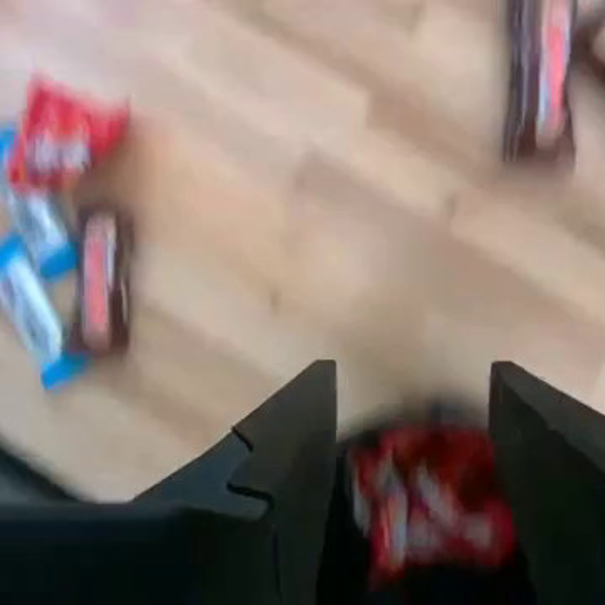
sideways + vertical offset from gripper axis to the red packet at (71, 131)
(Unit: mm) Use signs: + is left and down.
+193, -35
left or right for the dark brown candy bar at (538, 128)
right
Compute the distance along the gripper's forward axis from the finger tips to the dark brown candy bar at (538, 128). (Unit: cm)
21.6
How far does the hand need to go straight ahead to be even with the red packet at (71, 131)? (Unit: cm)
24.6
